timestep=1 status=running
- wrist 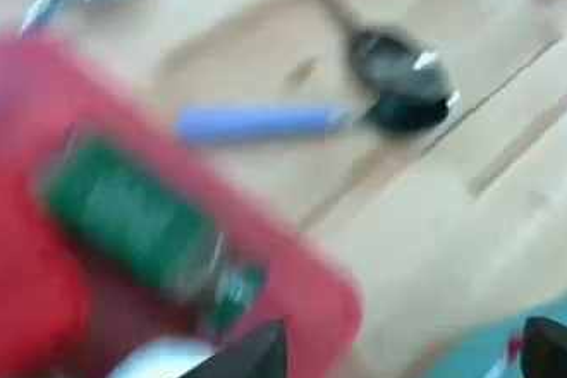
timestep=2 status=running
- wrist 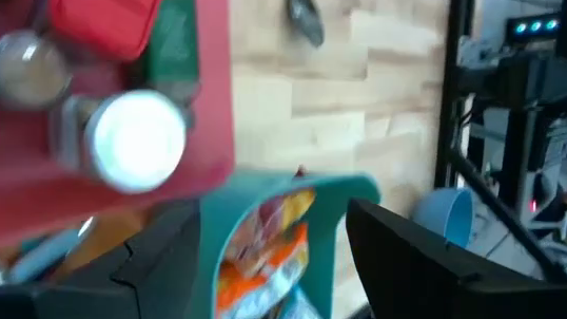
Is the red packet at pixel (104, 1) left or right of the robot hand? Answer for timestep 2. left
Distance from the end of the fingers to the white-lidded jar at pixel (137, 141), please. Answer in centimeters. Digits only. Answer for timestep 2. 8.2
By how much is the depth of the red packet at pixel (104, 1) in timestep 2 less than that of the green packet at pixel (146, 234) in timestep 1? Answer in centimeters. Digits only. 7.3
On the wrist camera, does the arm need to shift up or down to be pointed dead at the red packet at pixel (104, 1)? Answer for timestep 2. up
